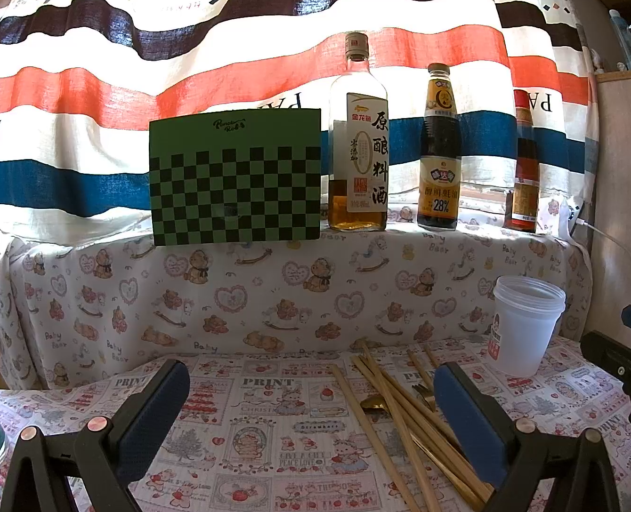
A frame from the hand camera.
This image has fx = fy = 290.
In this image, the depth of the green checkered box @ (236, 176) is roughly 26.5 centimetres.
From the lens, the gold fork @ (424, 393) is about 25.9 centimetres away.
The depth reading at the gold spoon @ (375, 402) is 24.7 centimetres.
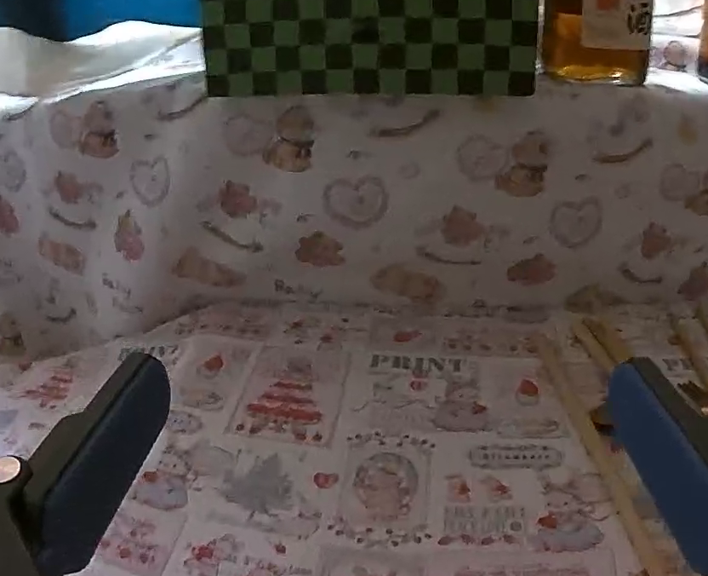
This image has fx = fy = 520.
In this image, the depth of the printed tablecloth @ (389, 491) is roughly 22.1 centimetres.
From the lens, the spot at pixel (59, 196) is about 32.6 centimetres away.
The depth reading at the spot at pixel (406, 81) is 24.8 centimetres.
